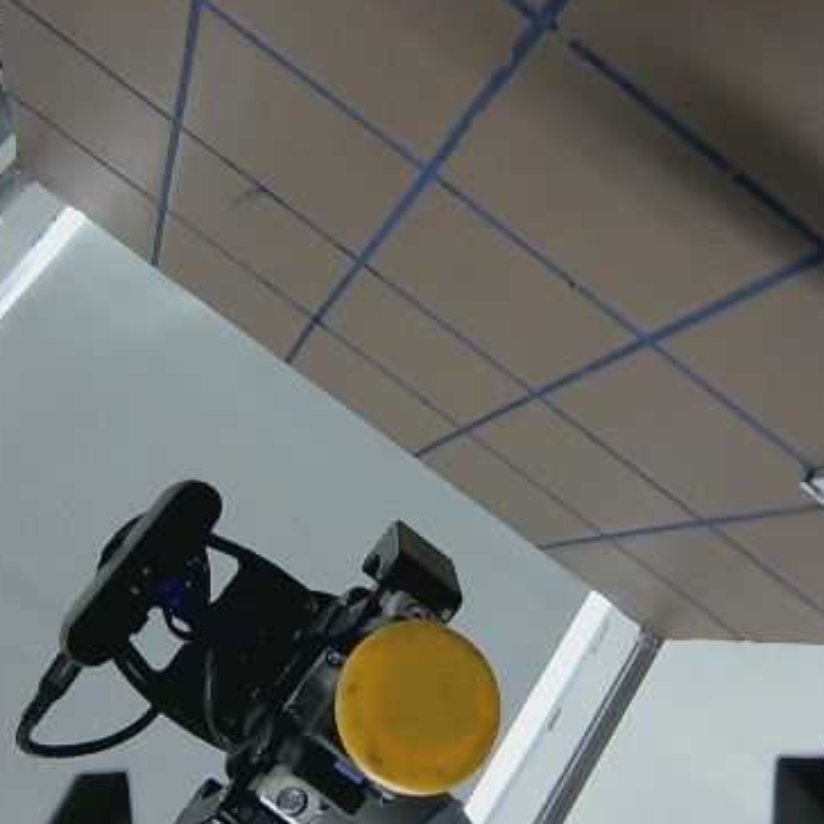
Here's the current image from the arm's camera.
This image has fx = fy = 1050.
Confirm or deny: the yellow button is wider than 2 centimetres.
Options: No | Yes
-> Yes
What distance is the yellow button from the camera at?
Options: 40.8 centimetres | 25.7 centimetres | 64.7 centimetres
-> 25.7 centimetres
